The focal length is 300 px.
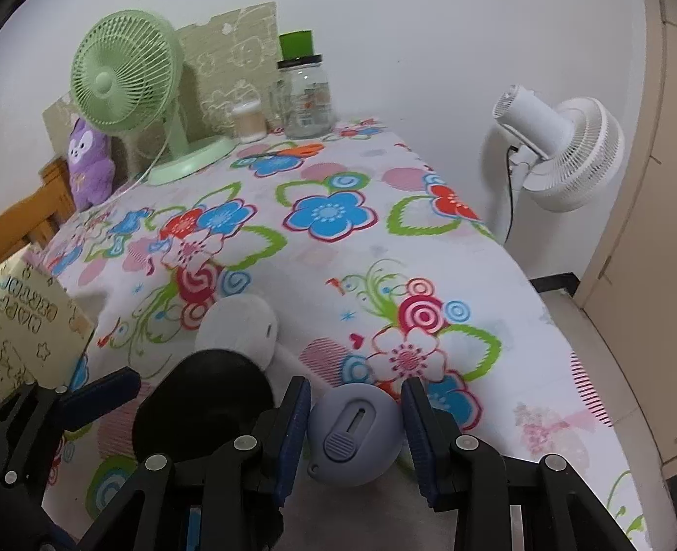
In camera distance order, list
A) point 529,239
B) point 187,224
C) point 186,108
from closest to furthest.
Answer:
point 187,224, point 186,108, point 529,239

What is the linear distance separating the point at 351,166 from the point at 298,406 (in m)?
0.303

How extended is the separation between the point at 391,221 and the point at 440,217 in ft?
0.141

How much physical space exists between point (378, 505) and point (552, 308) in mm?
1247

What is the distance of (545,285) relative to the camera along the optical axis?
1027 millimetres

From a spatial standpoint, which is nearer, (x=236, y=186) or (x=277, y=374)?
(x=277, y=374)

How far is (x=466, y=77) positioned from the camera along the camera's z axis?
517 mm

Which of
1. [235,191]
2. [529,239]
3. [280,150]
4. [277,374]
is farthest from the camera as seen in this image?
[529,239]

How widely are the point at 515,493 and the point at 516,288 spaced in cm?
14.8

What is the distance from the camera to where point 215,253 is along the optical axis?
241mm

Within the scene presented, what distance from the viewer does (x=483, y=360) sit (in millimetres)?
140

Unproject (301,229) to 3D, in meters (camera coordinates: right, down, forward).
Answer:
(-0.031, -0.038, 0.248)

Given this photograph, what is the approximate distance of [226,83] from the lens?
485 mm

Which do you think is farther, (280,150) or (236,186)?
(280,150)

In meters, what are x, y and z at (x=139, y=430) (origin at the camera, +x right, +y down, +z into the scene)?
(-0.087, 0.063, 0.095)

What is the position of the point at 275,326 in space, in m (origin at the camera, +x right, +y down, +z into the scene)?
(-0.035, 0.028, 0.162)

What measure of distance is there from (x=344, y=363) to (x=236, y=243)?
15.2 centimetres

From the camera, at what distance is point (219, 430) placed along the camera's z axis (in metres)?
0.105

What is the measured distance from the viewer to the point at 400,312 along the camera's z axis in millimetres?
171

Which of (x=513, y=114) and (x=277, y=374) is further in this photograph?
(x=513, y=114)

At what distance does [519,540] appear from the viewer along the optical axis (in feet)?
0.227

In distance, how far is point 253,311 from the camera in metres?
0.158

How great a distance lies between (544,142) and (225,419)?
0.644 metres
